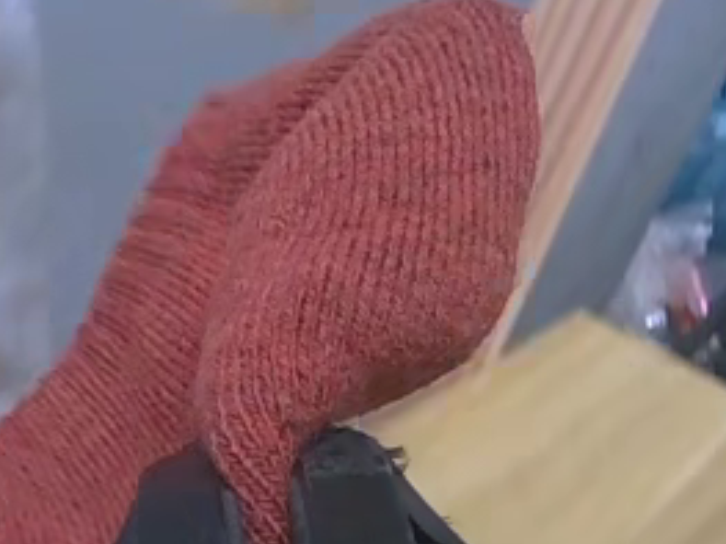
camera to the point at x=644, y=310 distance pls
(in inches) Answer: 56 inches
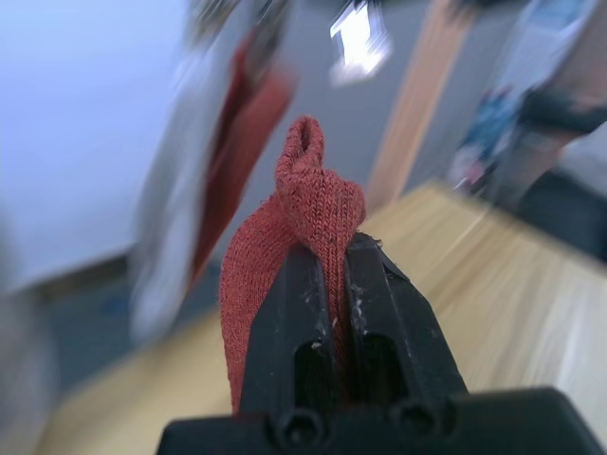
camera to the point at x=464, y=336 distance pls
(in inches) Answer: 13 inches
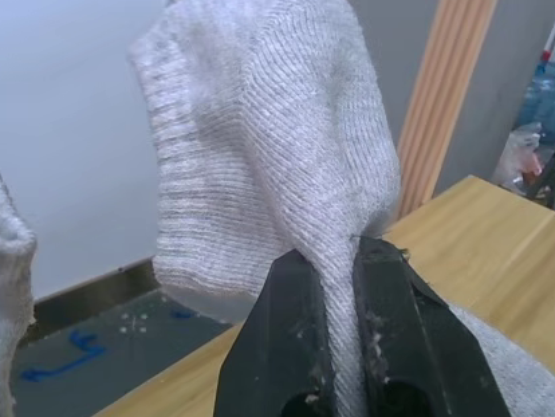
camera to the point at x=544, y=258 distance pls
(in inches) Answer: 18 inches
